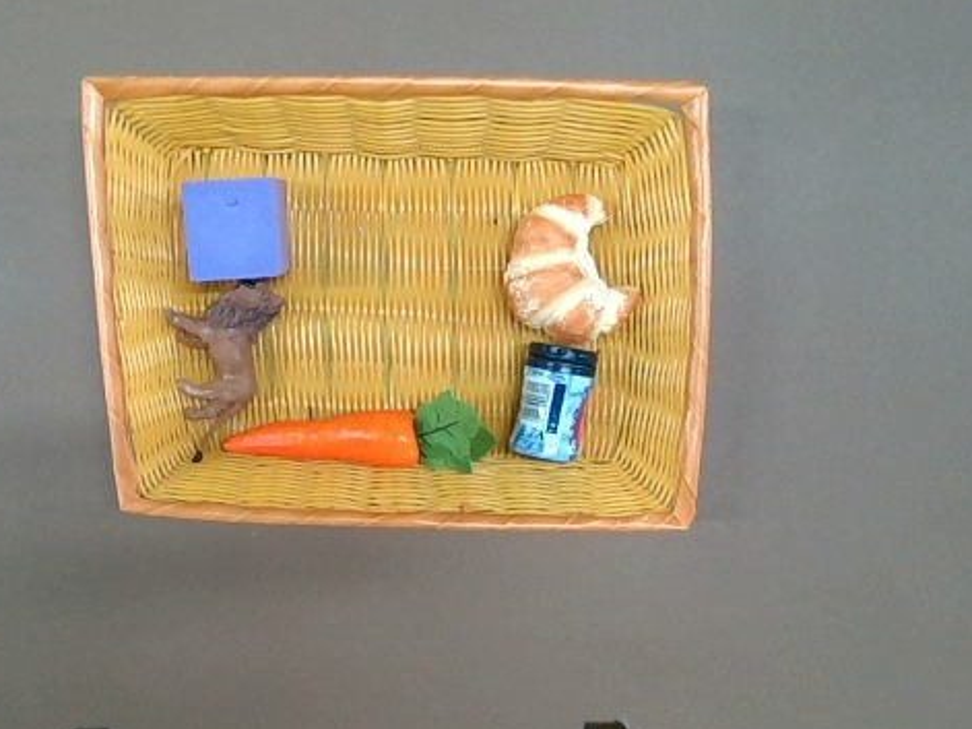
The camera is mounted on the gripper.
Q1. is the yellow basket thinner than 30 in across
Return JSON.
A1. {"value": true}

